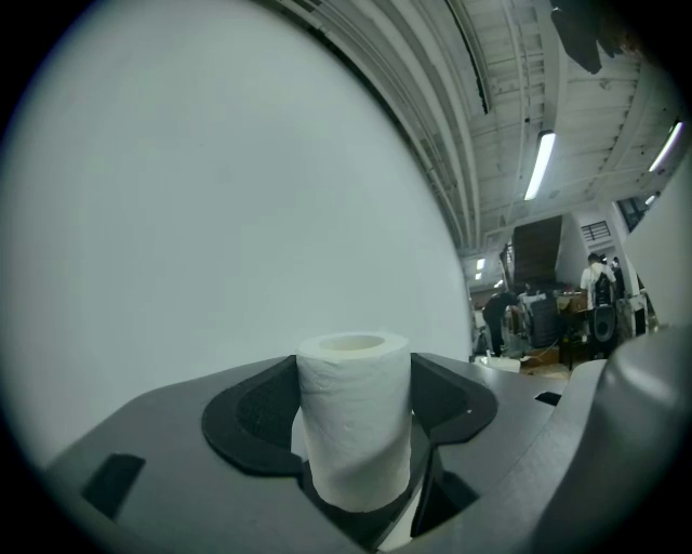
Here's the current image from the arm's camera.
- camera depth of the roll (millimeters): 66
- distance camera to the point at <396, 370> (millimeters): 73
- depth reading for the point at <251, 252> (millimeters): 110
